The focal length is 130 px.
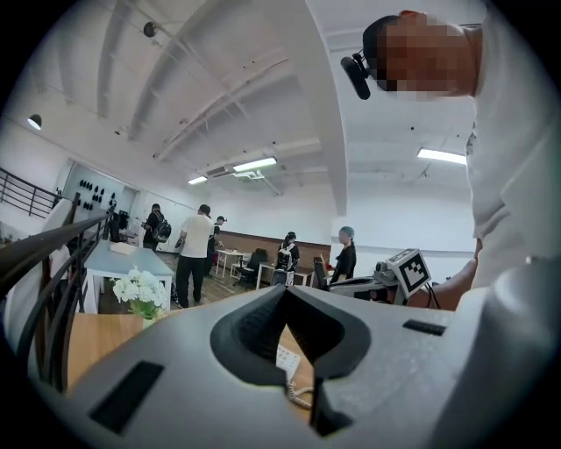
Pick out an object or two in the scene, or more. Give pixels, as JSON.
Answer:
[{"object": "cord", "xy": [295, 394]}]

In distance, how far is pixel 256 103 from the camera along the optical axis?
185.1 centimetres

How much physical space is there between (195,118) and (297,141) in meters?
2.211

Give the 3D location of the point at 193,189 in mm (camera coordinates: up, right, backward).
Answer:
(1455, -3928, -5092)

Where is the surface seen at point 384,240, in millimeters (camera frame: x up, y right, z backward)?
(-419, 2378, -2641)

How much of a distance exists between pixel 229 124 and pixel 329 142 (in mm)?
2467

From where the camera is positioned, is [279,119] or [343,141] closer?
[343,141]

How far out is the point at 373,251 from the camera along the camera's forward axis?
2.733 metres

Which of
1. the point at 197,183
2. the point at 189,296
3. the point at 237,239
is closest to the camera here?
the point at 189,296

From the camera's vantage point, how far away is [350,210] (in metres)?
3.105

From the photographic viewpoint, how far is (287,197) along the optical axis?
400.1cm

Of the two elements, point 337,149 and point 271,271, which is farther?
point 271,271

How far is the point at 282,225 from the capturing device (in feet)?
12.664

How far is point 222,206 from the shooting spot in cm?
509.5

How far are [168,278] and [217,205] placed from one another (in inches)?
186.17

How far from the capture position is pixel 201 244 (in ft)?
5.647

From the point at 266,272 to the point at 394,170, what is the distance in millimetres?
4340

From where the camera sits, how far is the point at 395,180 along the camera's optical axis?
2.706m
